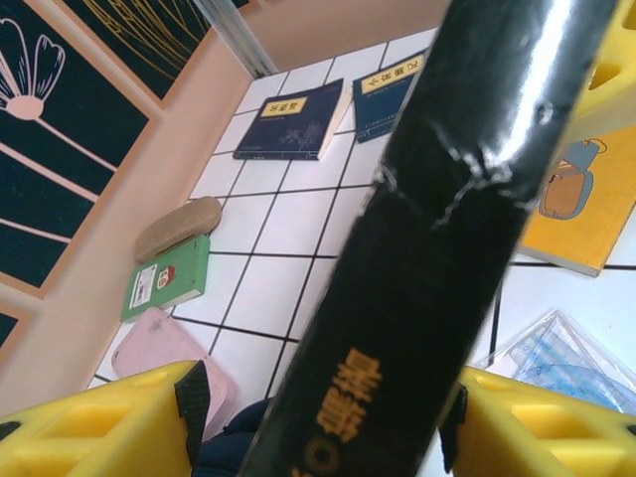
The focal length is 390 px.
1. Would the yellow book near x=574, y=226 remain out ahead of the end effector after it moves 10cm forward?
Yes.
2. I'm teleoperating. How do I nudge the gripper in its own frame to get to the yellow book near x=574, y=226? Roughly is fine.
Move the gripper 21cm to the right, 6cm down and 22cm forward.
